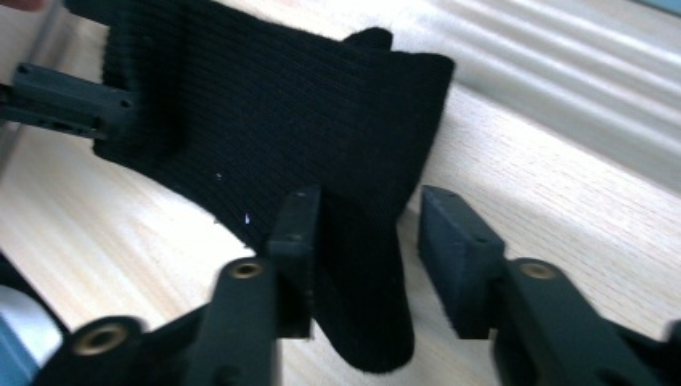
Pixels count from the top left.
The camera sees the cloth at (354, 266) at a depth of 95 millimetres.
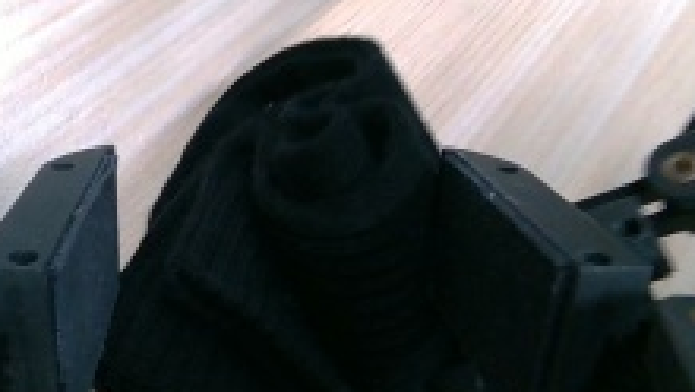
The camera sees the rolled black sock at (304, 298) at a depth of 111 millimetres.
